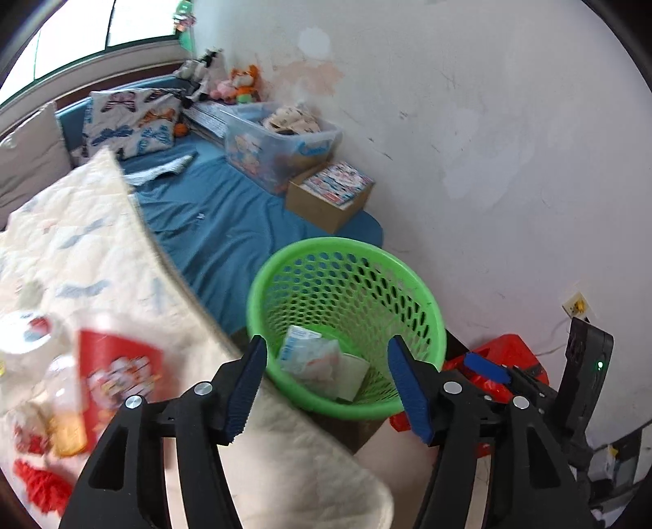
(1) Between the point at (214,427) and the point at (365,271), how much farther out is the latter (centimetres)? Leave out the unit.
Solution: 36.2
(2) How far is it from the point at (428,423) over to the point at (300,103) (centimetres)? Leave out the unit.
Solution: 110.3
(3) Tell me the distance between the point at (322,217) and the point at (214,427). Measure in centimetres. Leave out the unit.
Solution: 77.1
(4) What's the distance to the point at (322,217) from the camera position (centimetres)? Leave out the unit.
Solution: 79.4
(5) Which is the more distant of the point at (300,103) and the point at (428,423)?
Solution: point at (300,103)
